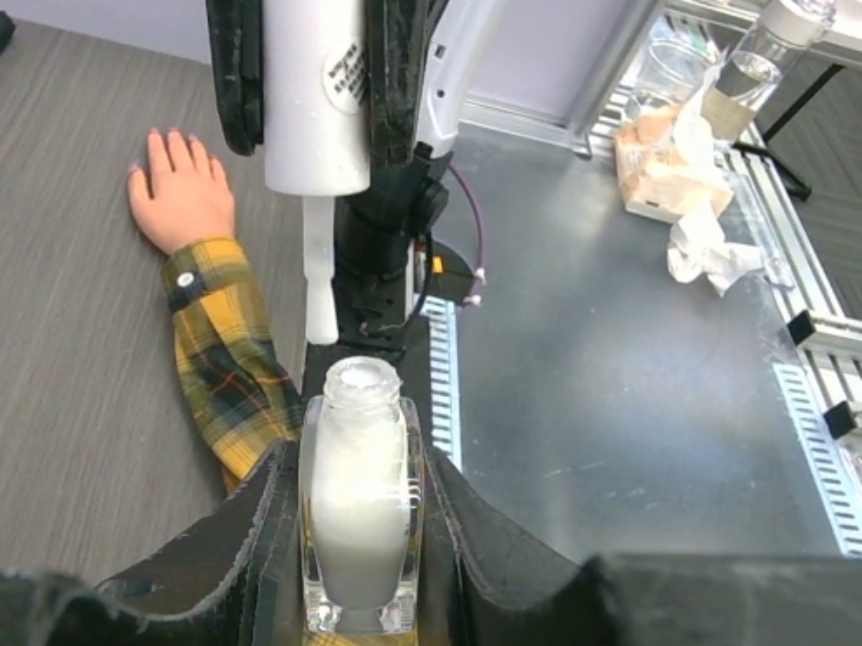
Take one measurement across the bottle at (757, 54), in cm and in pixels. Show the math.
Real span ≈ 6.5 cm
Opposite edges: (740, 41), (784, 75)
Span in the image = √((784 - 740)² + (75 - 41)²) = 56 px
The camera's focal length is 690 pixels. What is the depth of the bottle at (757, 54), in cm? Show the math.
Distance = focal length · real span / span in the image = 690 · 6.5 / 56 = 80.1 cm
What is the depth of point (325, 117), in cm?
9.5
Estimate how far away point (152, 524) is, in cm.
44.7
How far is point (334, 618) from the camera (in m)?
0.116
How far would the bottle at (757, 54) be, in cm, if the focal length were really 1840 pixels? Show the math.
Distance = focal length · real span / span in the image = 1840 · 6.5 / 56 = 213.6 cm
